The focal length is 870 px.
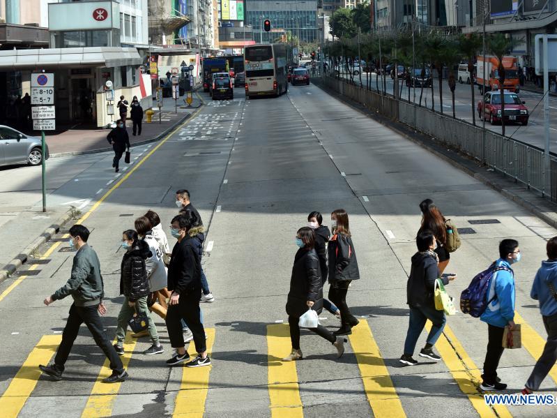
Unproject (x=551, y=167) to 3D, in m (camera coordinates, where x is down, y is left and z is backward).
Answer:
(-1.02, -6.62, -21.08)

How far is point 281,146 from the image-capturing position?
38.4m

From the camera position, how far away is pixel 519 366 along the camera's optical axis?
34.6 feet

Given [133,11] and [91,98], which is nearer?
[91,98]

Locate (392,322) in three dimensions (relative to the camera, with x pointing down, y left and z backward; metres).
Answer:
(1.66, -1.67, -12.68)

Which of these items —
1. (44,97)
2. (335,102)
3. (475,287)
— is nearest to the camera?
(475,287)

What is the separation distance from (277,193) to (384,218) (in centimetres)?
535

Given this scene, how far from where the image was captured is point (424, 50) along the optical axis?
46141 mm

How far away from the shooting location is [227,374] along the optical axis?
10.9m

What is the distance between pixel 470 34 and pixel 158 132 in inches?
663

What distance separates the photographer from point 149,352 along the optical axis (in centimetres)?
1186

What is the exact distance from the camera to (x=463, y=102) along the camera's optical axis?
6553cm

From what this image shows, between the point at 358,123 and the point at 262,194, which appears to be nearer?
the point at 262,194

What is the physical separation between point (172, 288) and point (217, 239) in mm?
8818

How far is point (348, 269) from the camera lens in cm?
1175

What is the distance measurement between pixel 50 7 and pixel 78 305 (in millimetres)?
44336

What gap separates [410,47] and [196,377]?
44.9 meters

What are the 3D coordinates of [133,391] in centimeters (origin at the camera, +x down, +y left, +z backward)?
(219, 174, -1043)

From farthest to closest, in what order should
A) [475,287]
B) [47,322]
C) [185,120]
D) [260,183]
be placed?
1. [185,120]
2. [260,183]
3. [47,322]
4. [475,287]

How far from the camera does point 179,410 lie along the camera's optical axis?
970 centimetres

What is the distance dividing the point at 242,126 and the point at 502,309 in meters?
41.6

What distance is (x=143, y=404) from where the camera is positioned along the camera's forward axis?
9972mm

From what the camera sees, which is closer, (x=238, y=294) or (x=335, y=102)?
(x=238, y=294)
